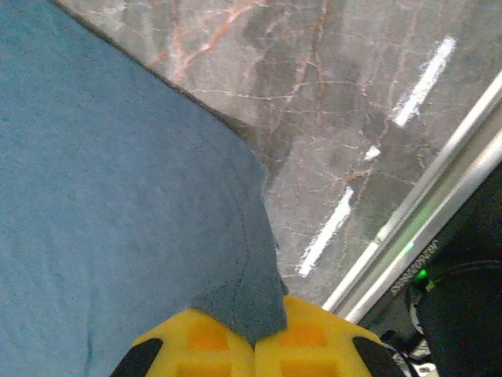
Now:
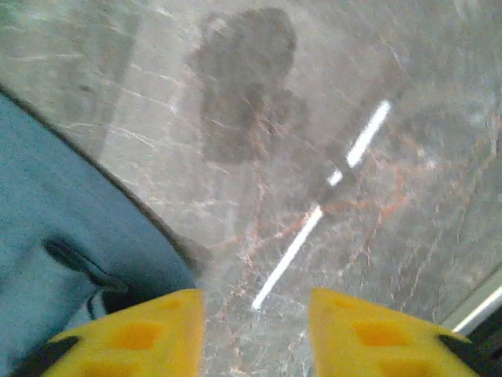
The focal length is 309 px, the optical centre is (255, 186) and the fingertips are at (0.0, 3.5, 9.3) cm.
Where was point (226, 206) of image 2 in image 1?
[138, 11]
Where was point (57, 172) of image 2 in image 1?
out of view
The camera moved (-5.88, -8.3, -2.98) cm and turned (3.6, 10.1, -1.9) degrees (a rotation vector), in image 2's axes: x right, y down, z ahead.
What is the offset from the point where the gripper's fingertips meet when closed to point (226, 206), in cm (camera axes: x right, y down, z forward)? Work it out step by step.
Same point in image 1: (138, 11)
Lens distortion: small
With the camera's turn undone = (138, 11) rotated by (-3.6, -10.1, 1.9) degrees = (82, 18)
Shift in y = 18 − 206 = -188 px
Pixels from centre = 18 − 186 = -168 px
Depth = (focal length × move down − pixels from centre × move ahead) / shift = (309 × (-8.3) − (-168) × (-2.98)) / (-188) = (-2564.7 − 500.64) / (-188) = -3065.34 / (-188) = 16.3 cm
Right of the camera = (x − centre x) × depth / focal length = (226 − 255) × 16.3 / 309 = -1.5 cm
Down from the camera = (y − centre y) × depth / focal length = (206 − 186) × 16.3 / 309 = 1.1 cm
From the fingertips = (right, down, depth) − fingertips = (-1.5, 1.1, 16.3) − (0.0, 3.5, 9.3) = (-1.5, -2.4, 7.0) cm
Between the fingers? no
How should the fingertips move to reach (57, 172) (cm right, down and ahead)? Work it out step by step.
Same point in image 1: out of view, so can't triangulate
Estimated depth ≈ 15.2 cm
Right of the camera = (x − centre x) × depth / focal length = (57 − 255) × 15.2 / 309 = -9.7 cm
Down from the camera = (y − centre y) × depth / focal length = (172 − 186) × 15.2 / 309 = -0.7 cm
From the fingertips = (right, down, depth) − fingertips = (-9.7, -0.7, 15.2) − (0.0, 3.5, 9.3) = (-9.7, -4.2, 5.9) cm
Between the fingers? no
